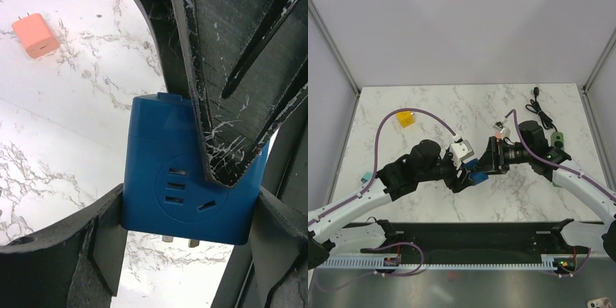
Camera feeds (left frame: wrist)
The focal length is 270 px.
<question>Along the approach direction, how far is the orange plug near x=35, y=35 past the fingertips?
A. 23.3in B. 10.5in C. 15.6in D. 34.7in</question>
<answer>B. 10.5in</answer>
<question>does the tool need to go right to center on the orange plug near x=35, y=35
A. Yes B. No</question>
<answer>B. No</answer>
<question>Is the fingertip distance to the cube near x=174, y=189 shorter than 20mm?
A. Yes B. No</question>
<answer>B. No</answer>
